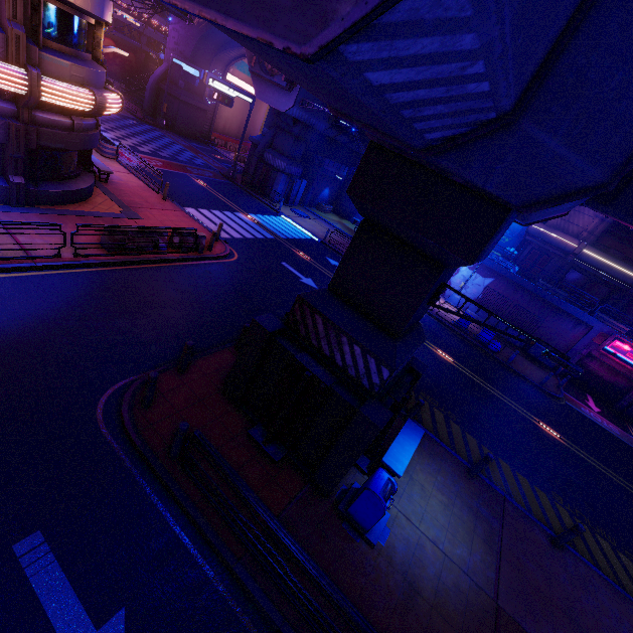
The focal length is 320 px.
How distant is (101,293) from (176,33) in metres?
41.5

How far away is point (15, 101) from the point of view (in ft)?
36.6

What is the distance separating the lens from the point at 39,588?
4911 mm

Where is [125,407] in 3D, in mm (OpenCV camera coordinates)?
(-4528, 2146, 7653)

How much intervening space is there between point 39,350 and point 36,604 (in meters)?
5.54

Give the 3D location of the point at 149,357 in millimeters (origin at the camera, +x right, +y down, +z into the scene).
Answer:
(-4866, 1202, 9414)

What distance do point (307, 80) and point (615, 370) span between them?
31.4 m

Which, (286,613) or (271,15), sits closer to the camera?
(271,15)

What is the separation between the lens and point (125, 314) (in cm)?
1044

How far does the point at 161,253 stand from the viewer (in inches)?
555

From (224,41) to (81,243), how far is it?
37.6m

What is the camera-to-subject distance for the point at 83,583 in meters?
5.14

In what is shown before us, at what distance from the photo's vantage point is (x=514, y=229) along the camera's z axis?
4116 cm

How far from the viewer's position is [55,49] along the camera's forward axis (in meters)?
11.4

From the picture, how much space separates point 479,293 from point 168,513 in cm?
2762

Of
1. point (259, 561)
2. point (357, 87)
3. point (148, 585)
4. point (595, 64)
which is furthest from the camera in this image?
point (259, 561)

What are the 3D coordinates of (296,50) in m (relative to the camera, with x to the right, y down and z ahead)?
(-0.13, -1.68, 2.04)

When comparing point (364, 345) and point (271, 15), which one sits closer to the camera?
point (271, 15)

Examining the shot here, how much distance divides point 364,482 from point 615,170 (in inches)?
311

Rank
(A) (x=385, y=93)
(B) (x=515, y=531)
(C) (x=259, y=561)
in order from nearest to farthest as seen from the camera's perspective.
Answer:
(A) (x=385, y=93)
(C) (x=259, y=561)
(B) (x=515, y=531)

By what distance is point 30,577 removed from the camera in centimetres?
496

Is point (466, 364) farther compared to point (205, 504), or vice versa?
point (466, 364)

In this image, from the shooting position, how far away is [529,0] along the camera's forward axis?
233 centimetres
